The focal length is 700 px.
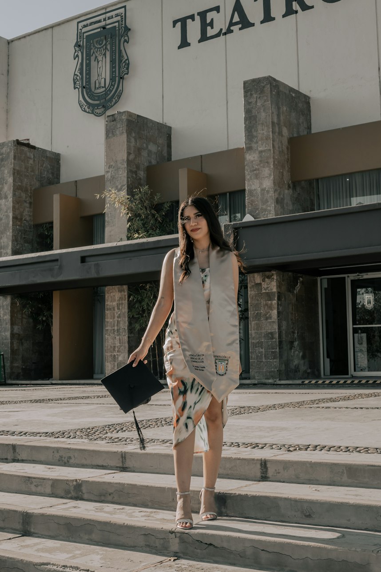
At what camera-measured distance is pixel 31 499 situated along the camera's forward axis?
4.93 meters

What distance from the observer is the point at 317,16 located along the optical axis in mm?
18507

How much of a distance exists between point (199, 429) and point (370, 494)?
104 cm

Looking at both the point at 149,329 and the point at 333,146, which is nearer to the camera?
the point at 149,329

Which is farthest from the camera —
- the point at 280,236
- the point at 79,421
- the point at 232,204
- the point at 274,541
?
the point at 232,204

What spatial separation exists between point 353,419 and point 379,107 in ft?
40.5

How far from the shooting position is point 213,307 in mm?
3965

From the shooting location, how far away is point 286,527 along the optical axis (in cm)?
383

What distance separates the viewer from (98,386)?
17.9 metres

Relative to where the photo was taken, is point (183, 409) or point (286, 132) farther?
point (286, 132)

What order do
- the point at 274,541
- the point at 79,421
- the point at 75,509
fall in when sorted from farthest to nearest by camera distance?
the point at 79,421, the point at 75,509, the point at 274,541

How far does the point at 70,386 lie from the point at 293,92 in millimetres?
9562

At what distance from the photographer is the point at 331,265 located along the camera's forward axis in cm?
1646

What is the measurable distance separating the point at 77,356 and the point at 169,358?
18113mm

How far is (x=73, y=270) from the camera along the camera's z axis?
1874cm

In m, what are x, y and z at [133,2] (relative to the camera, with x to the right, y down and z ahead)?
(-1.81, -9.01, 22.13)

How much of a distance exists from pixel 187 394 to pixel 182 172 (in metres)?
15.3

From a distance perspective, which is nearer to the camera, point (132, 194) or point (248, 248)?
point (248, 248)

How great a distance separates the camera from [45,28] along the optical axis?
24394mm

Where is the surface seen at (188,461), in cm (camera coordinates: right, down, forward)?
(-1, 97, 390)

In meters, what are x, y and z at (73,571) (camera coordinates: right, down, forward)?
(-0.62, 1.51, 3.72)

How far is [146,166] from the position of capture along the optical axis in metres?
20.4

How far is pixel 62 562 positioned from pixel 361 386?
1079 cm
